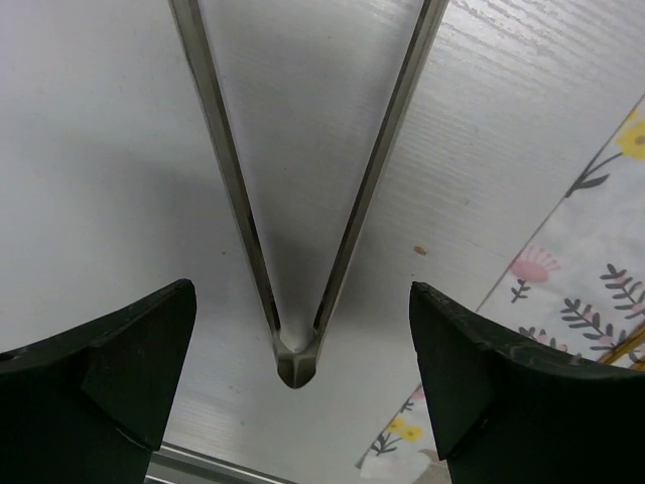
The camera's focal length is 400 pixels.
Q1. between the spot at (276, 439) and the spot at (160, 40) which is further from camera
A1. the spot at (276, 439)

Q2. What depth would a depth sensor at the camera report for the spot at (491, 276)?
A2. Roughly 18.6 cm from the viewpoint.

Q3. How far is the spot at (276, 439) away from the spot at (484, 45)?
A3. approx 25.0 cm

